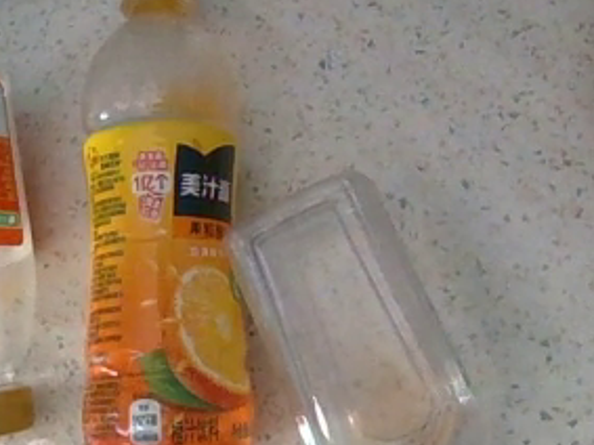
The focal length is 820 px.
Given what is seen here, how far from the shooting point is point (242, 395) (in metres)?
0.296

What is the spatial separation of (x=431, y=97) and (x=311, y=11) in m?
0.069

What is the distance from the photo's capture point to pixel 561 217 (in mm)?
325

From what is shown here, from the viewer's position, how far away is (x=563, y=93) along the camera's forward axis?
0.334 m

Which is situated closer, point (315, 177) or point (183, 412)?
point (183, 412)

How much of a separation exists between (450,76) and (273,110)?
0.077m

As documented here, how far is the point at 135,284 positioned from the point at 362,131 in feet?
0.389

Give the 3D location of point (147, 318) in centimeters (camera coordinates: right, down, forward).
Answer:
(-5.2, 3.3, 28.9)

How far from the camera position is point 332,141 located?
35.1cm

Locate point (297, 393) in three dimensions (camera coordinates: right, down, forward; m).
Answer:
(0.000, 0.056, 0.278)

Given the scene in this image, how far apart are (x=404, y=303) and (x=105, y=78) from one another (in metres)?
0.145

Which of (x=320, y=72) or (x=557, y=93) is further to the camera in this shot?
(x=320, y=72)

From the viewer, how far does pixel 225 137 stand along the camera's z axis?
12.53 inches

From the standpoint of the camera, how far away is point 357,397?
0.271 meters

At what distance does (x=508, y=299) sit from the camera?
0.323m

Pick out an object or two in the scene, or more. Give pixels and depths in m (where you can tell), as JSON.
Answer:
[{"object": "orange juice bottle", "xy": [162, 294], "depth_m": 0.291}, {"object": "clear bottle", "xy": [357, 347]}]

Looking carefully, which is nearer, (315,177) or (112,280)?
(112,280)

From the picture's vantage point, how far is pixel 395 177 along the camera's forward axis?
342 millimetres
